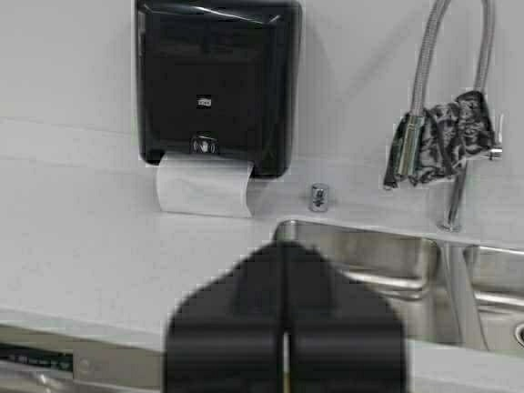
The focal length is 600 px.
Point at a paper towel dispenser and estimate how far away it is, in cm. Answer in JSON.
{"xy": [216, 59], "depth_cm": 109.3}
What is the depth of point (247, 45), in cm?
107.6
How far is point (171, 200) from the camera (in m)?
1.210
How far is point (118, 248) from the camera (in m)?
1.097
